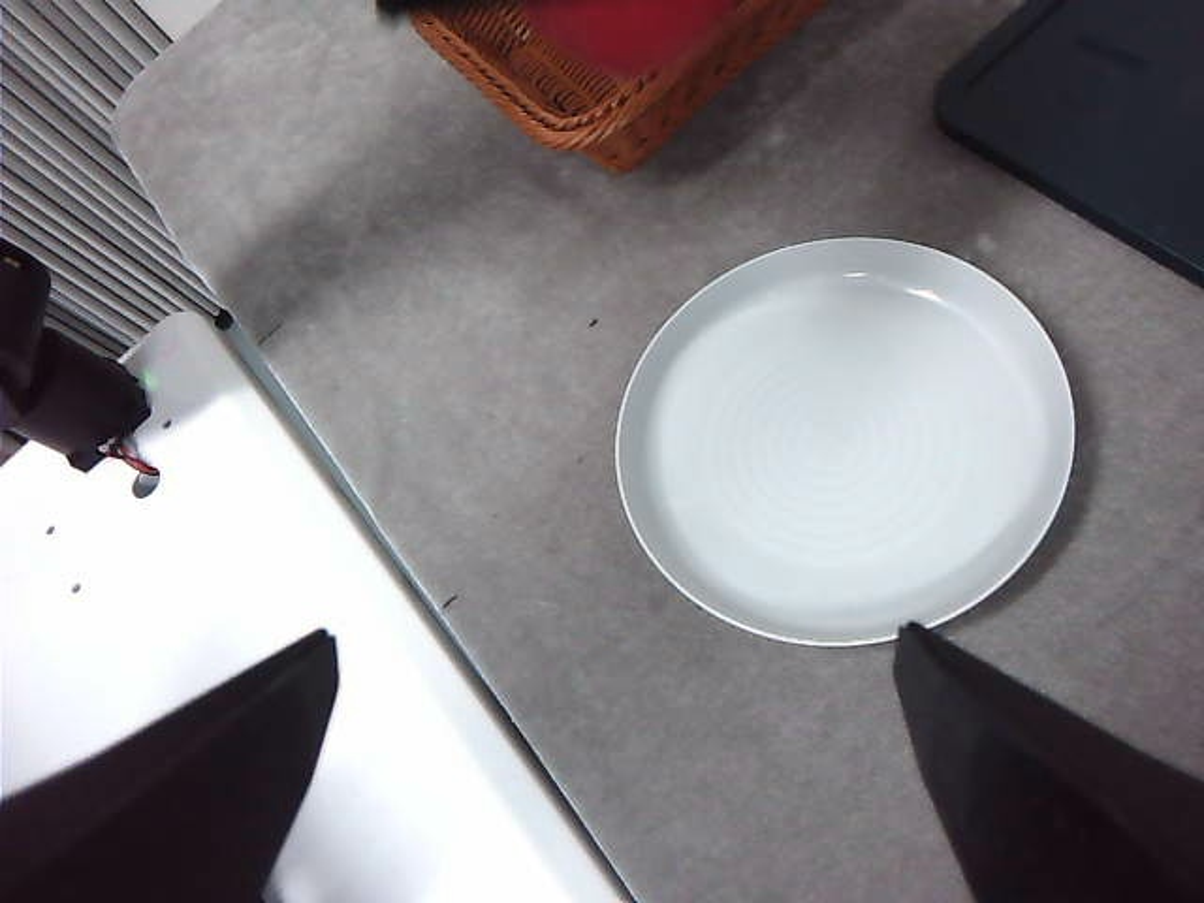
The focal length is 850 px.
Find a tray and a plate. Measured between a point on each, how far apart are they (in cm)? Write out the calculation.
Tray: pixel (1101, 104), depth ~ 38.7 cm
Plate: pixel (847, 439), depth ~ 36.8 cm
Offset across the image ~ 19.4 cm
Depth offset = 38.7 - 36.8 = 1.9 cm
Straight-line distance = sqrt(offset across the image**2 + depth offset**2) = sqrt(19.4**2 + 1.9**2) = 19.5 cm
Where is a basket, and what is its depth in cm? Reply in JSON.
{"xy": [548, 64], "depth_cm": 52.1}
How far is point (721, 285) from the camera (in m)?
0.403
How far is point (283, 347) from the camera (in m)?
0.513
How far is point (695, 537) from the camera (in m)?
0.373
